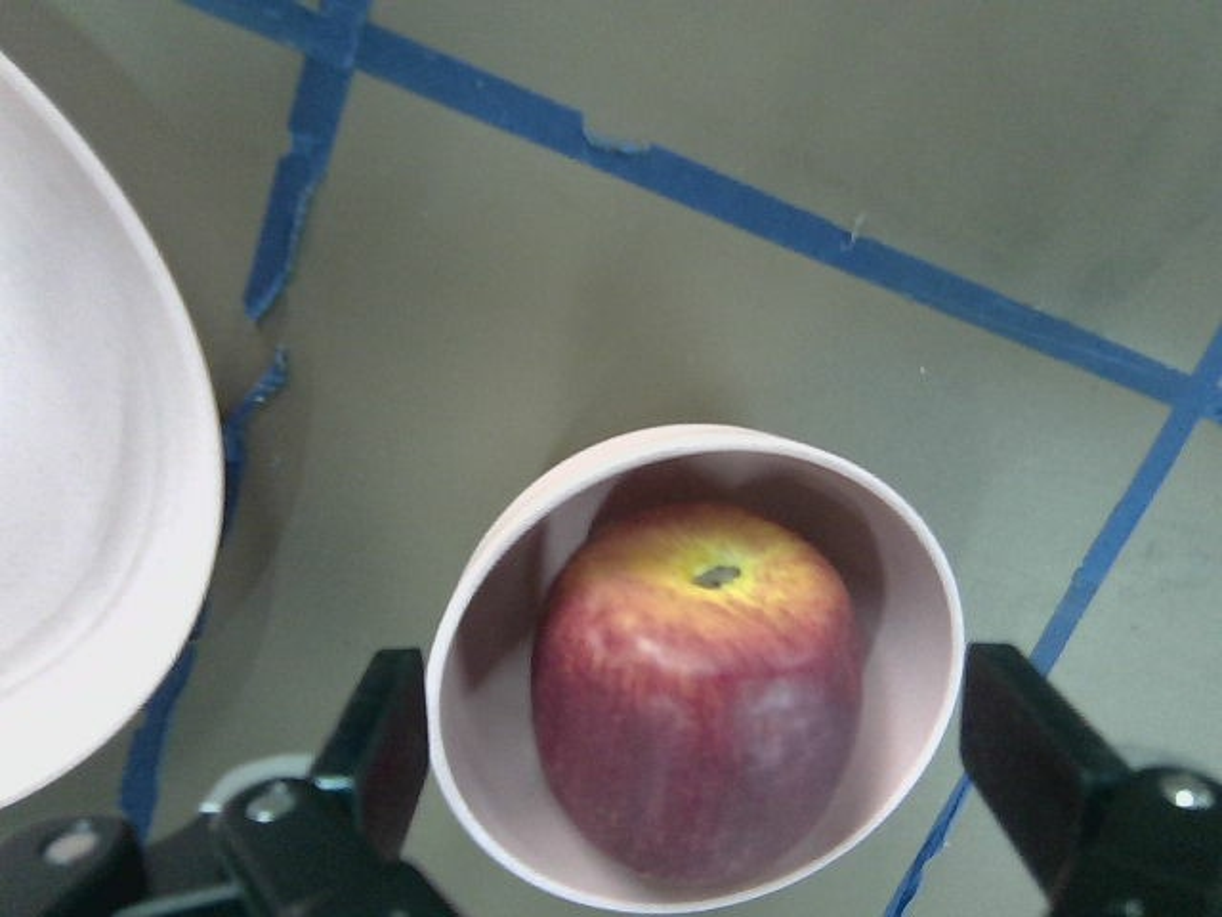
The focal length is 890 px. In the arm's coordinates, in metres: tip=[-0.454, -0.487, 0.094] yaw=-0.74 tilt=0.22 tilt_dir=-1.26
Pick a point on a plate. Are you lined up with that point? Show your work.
Plate: pixel (107, 405)
Where the gripper would land: (664, 612)
Offset right in the image: about -0.116 m
Offset up in the image: about 0.038 m
Image right, in the arm's axes = (cos(yaw), sin(yaw)) = (cos(-0.74), sin(-0.74)) = (0.738, -0.674)
Image up, in the arm's axes = (-sin(yaw), cos(yaw)) = (0.674, 0.738)
Move = offset right * image right + offset up * image up = -0.116 * (0.738, -0.674) + 0.038 * (0.674, 0.738) = (-0.060, 0.106) m
New position = tip + move = (-0.454, -0.487) + (-0.060, 0.106) = (-0.514, -0.381) m
Distance to move = sqrt((-0.060)^2 + 0.106^2) = 0.122 m
Lined up (within 0.02 m)? 0.122 >= 0.02, so no
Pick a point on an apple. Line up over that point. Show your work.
Apple: pixel (697, 654)
Where the gripper would land: (664, 612)
Offset right in the image: about 0.005 m
Offset up in the image: about -0.007 m
Image right, in the arm's axes = (cos(yaw), sin(yaw)) = (cos(-0.74), sin(-0.74)) = (0.738, -0.674)
Image up, in the arm's axes = (-sin(yaw), cos(yaw)) = (0.674, 0.738)
Move = offset right * image right + offset up * image up = 0.005 * (0.738, -0.674) + (-0.007) * (0.674, 0.738) = (-0.001, -0.009) m
New position = tip + move = (-0.454, -0.487) + (-0.001, -0.009) = (-0.455, -0.496) m
Distance to move = sqrt((-0.001)^2 + (-0.009)^2) = 0.009 m
Already lined up (within 0.02 m)? 0.009 < 0.02, so yes
